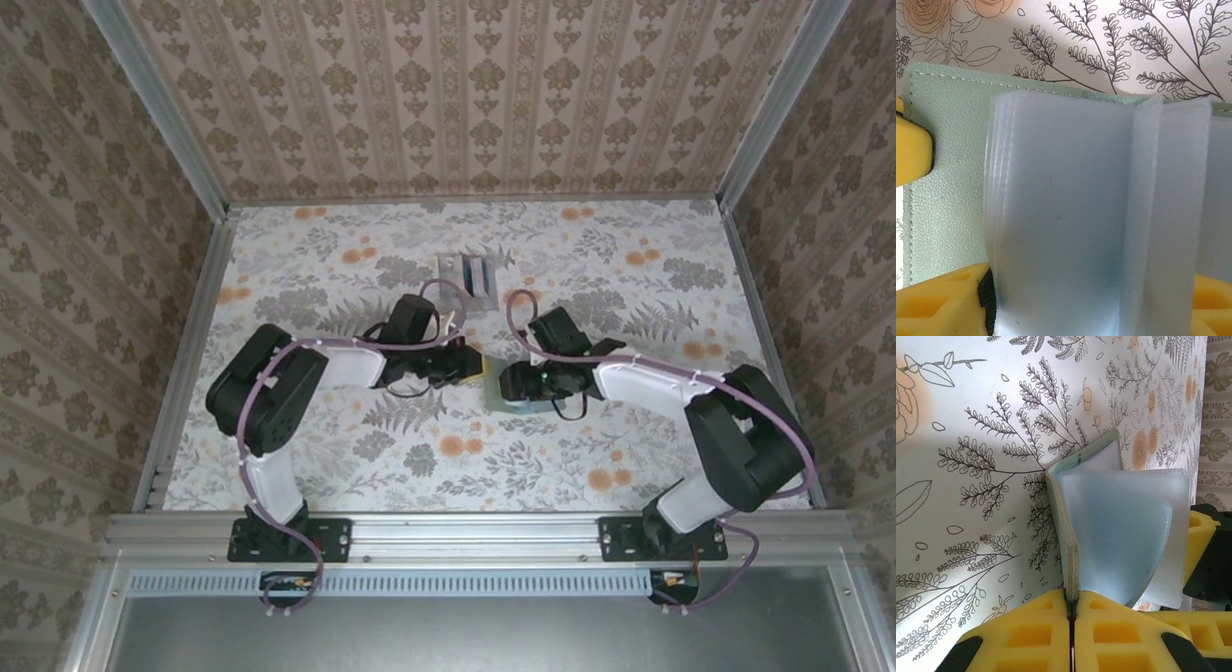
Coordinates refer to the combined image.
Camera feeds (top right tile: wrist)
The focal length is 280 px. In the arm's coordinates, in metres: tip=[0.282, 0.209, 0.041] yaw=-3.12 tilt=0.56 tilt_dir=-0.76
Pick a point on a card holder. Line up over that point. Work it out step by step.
Card holder: at (948, 141)
Where the gripper would land: (1063, 274)
Gap right in the picture ≈ -0.033 m
Gap up in the picture ≈ 0.046 m
Picture right, in the arm's axes = (cos(yaw), sin(yaw)) = (cos(-3.12), sin(-3.12)) = (-1.000, -0.022)
Picture up, in the arm's axes = (-sin(yaw), cos(yaw)) = (0.022, -1.000)
Move = gap right × picture right + gap up × picture up = -0.033 × (-1.000, -0.022) + 0.046 × (0.022, -1.000) = (0.034, -0.045) m
New position = tip + move = (0.282, 0.209) + (0.034, -0.045) = (0.316, 0.164) m
Distance to move = √(0.034² + (-0.045)²) = 0.056 m
Already lined up (within 0.02 m)? 0.056 ≥ 0.02, so no
